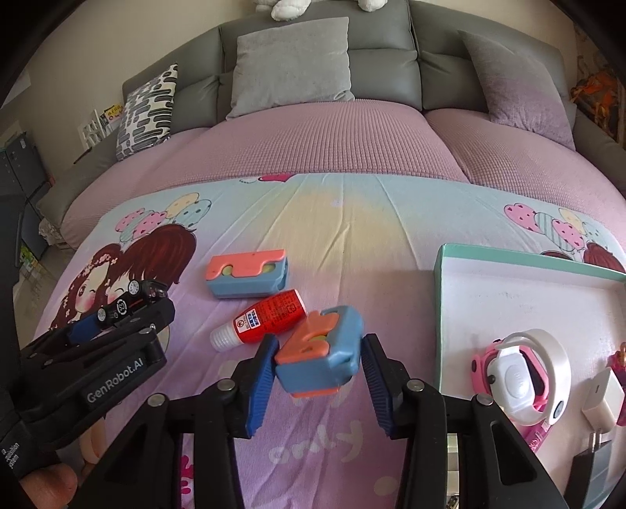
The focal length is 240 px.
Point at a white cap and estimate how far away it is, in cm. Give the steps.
Location: (225, 336)
Edges: (218, 326), (230, 349)
Size in the image = √((230 − 218)² + (349 − 326)²) = 26 px
True size ≈ 1.9 cm
Distance = focal length × true size ÷ size in the image = 240 × 1.9 ÷ 26 = 17.5 cm
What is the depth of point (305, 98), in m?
0.557
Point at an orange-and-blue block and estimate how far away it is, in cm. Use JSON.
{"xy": [319, 352], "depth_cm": 9.4}
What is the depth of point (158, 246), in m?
0.251
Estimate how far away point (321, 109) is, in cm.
50.4
